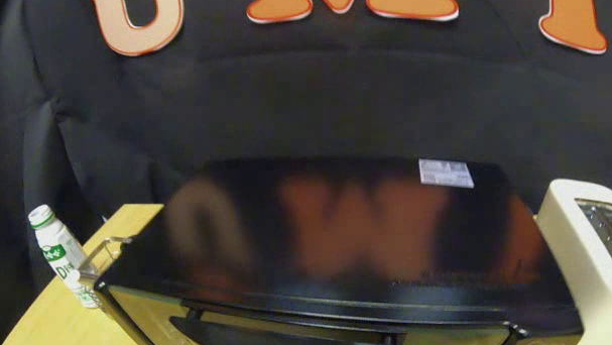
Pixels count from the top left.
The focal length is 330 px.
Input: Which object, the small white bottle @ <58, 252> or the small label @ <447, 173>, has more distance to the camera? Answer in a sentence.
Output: In terms of distance to the camera, between the small white bottle @ <58, 252> and the small label @ <447, 173> the larger belongs to the small white bottle.
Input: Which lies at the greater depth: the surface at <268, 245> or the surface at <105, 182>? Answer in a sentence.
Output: Given the surface at <268, 245> and the surface at <105, 182>, the farther one from the lens is the surface at <105, 182>.
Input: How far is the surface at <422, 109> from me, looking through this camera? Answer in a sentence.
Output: From the viewpoint of this photo, the surface at <422, 109> is 22.0 inches away.
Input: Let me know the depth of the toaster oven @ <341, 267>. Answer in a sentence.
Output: Judging by eye, the toaster oven @ <341, 267> is 7.0 inches from the camera.
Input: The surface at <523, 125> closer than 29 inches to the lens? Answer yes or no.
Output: Yes.
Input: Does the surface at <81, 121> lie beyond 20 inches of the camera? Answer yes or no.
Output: Yes.
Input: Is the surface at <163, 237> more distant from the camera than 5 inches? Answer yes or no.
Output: Yes.
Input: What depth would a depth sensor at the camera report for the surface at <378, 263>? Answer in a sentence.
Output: In this image, the depth of the surface at <378, 263> is roughly 7.0 inches.
